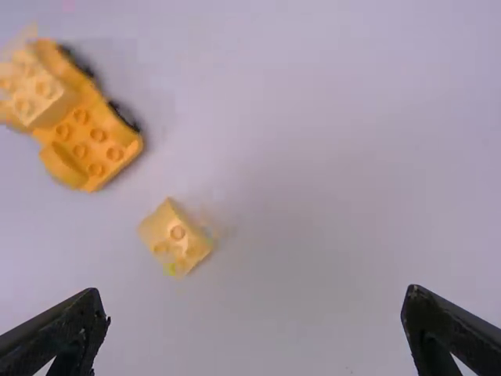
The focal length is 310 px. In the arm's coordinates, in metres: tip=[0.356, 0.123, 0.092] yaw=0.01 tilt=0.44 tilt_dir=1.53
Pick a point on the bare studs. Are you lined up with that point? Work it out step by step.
Bare studs: at (81, 150)
Where the gripper would land: (249, 237)
Error right in the picture ≈ -0.107 m
Error up in the picture ≈ 0.062 m
Picture right, in the arm's axes = (cos(yaw), sin(yaw)) = (cos(0.01), sin(0.01)) = (1.000, 0.010)
Picture up, in the arm's axes = (-sin(yaw), cos(yaw)) = (-0.010, 1.000)
Move = error right × picture right + error up × picture up = -0.107 × (1.000, 0.010) + 0.062 × (-0.010, 1.000) = (-0.108, 0.061) m
Goal = tip + move = (0.356, 0.123) + (-0.108, 0.061) = (0.248, 0.184) m
Length of the move = √((-0.108)² + 0.061²) = 0.124 m
Lined up (within 0.02 m)? 0.124 ≥ 0.02, so no
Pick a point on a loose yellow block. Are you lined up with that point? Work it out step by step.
Loose yellow block: at (178, 240)
Where the gripper would land: (249, 237)
Error right in the picture ≈ -0.047 m
Error up in the picture ≈ 0.003 m
Picture right, in the arm's axes = (cos(yaw), sin(yaw)) = (cos(0.01), sin(0.01)) = (1.000, 0.010)
Picture up, in the arm's axes = (-sin(yaw), cos(yaw)) = (-0.010, 1.000)
Move = error right × picture right + error up × picture up = -0.047 × (1.000, 0.010) + 0.003 × (-0.010, 1.000) = (-0.047, 0.003) m
Goal = tip + move = (0.356, 0.123) + (-0.047, 0.003) = (0.309, 0.126) m
Length of the move = √((-0.047)² + 0.003²) = 0.047 m
Lined up (within 0.02 m)? 0.047 ≥ 0.02, so no
